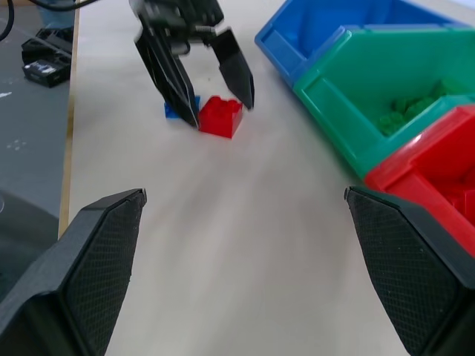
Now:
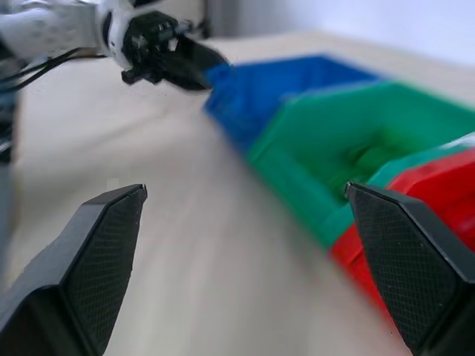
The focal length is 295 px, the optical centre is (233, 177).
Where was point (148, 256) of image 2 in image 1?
[187, 162]
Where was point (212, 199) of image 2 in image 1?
[253, 124]
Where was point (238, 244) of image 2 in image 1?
[272, 166]
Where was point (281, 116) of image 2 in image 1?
[338, 46]
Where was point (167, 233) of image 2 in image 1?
[206, 146]
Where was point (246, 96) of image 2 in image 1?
[302, 29]
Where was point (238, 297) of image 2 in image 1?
[266, 208]
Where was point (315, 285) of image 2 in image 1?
[341, 212]
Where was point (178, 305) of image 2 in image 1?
[210, 206]
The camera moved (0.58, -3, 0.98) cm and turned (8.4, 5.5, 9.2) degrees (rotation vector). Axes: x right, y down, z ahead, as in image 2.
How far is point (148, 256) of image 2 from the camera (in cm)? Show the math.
In image 1: (187, 162)
Lens distortion: small
With the camera's turn undone = (187, 162) rotated by (-8.4, -5.5, -9.2) degrees = (159, 215)
Shift in y = 215 - 256 = -41 px
Pixels from centre = 215 - 177 = 38 px
Depth = (focal length × move down - pixels from centre × move ahead) / shift = (295 × (-3) - 38 × 0.98) / (-41) = (-885 - 37.24) / (-41) = -922.24 / (-41) = 22.5 cm
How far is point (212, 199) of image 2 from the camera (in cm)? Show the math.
In image 1: (253, 124)
Lens distortion: small
With the camera's turn undone = (253, 124) rotated by (-8.4, -5.5, -9.2) degrees = (219, 167)
Shift in y = 167 - 199 = -32 px
Pixels from centre = 167 - 177 = -10 px
Depth = (focal length × move down - pixels from centre × move ahead) / shift = (295 × (-3) - (-10) × 0.98) / (-32) = (-885 - (-9.8)) / (-32) = -875.2 / (-32) = 27.4 cm
